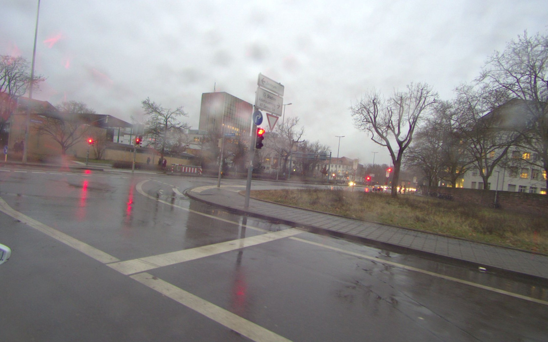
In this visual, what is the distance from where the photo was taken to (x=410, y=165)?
6053cm

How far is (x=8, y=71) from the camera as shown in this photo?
41.5ft

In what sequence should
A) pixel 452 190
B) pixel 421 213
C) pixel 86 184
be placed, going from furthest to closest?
pixel 452 190
pixel 421 213
pixel 86 184

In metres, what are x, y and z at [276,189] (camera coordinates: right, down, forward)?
(0.10, 0.77, 19.84)

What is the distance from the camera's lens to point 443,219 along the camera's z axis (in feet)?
40.5

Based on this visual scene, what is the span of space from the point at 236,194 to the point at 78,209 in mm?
8654

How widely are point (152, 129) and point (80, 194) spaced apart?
159 ft

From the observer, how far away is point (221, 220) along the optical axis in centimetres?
872

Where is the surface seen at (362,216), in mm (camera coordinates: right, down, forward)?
(3568, 1479, 11506)

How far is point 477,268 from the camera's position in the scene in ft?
21.9

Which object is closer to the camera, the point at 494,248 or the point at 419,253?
the point at 419,253

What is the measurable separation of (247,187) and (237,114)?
31.8 feet

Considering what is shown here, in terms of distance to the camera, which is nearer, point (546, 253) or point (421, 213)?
point (546, 253)

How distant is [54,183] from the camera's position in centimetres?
1169

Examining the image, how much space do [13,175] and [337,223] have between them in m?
12.3

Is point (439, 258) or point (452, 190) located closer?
point (439, 258)

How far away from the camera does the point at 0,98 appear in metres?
10.4

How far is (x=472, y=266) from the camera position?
6.79m

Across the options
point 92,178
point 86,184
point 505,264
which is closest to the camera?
point 505,264

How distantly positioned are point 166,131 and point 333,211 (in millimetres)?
50497

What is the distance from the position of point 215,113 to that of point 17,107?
31.8 ft

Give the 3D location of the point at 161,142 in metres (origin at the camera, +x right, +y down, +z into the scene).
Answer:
(-20.29, -6.27, 50.12)

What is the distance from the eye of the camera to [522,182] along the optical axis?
56904mm
